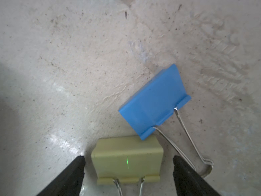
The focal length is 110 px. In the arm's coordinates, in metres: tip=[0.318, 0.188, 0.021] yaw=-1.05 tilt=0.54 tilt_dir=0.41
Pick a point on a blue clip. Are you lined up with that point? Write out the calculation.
Blue clip: pixel (155, 102)
Spot straight below the gripper: (129, 163)
Error right in the picture ~ 0.018 m
Error up in the picture ~ 0.047 m
Picture right, in the arm's axes = (cos(yaw), sin(yaw)) = (cos(-1.05), sin(-1.05)) = (0.498, -0.867)
Picture up, in the arm's axes = (-sin(yaw), cos(yaw)) = (0.867, 0.498)
Move = error right * picture right + error up * picture up = 0.018 * (0.498, -0.867) + 0.047 * (0.867, 0.498) = (0.050, 0.008) m
New position = tip + move = (0.318, 0.188) + (0.050, 0.008) = (0.368, 0.196) m
Distance to move = sqrt(0.050**2 + 0.008**2) = 0.051 m
Lined up (within 0.02 m)? 0.051 >= 0.02, so no
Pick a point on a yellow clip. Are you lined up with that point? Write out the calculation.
Yellow clip: pixel (118, 151)
Spot straight below the gripper: (129, 163)
Error right in the picture ~ -0.010 m
Error up in the picture ~ 0.014 m
Picture right, in the arm's axes = (cos(yaw), sin(yaw)) = (cos(-1.05), sin(-1.05)) = (0.498, -0.867)
Picture up, in the arm's axes = (-sin(yaw), cos(yaw)) = (0.867, 0.498)
Move = error right * picture right + error up * picture up = -0.010 * (0.498, -0.867) + 0.014 * (0.867, 0.498) = (0.007, 0.016) m
New position = tip + move = (0.318, 0.188) + (0.007, 0.016) = (0.325, 0.204) m
Distance to move = sqrt(0.007**2 + 0.016**2) = 0.017 m
Lined up (within 0.02 m)? 0.017 < 0.02, so yes
